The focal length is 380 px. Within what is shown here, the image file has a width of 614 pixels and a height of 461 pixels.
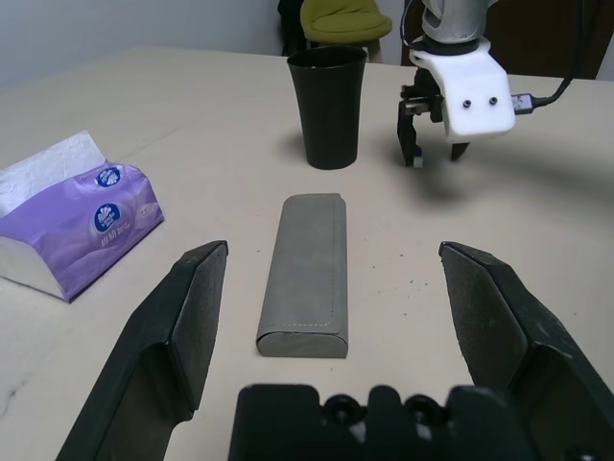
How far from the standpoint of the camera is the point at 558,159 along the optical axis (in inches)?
15.74

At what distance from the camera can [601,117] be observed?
0.464 meters

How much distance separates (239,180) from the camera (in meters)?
0.428

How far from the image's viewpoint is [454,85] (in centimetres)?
28.1

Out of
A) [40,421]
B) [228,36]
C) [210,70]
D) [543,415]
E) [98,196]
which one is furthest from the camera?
[228,36]

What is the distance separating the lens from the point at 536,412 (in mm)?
78

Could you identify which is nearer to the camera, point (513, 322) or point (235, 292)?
point (513, 322)

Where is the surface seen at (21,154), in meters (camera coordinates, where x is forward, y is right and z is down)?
(0.533, -0.409, -0.110)

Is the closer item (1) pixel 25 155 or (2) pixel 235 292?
(2) pixel 235 292

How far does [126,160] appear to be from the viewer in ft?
1.610

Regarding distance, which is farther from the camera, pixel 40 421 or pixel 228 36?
pixel 228 36

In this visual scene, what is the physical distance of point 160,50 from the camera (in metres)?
1.019

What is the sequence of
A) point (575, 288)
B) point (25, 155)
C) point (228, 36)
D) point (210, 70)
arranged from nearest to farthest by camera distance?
1. point (575, 288)
2. point (25, 155)
3. point (210, 70)
4. point (228, 36)

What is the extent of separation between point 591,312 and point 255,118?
471mm

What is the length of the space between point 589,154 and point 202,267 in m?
0.458

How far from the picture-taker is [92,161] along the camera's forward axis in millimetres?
337

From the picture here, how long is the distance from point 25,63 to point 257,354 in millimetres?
1507

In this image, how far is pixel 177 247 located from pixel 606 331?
33.1 centimetres

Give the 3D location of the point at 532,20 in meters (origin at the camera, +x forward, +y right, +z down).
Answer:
(1.892, 1.156, -1.071)

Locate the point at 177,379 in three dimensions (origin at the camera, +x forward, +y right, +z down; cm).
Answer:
(8.3, -2.9, 3.3)

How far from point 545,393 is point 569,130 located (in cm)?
48.6

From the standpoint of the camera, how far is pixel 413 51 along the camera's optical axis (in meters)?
0.328

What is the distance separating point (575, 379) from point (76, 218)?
323 millimetres
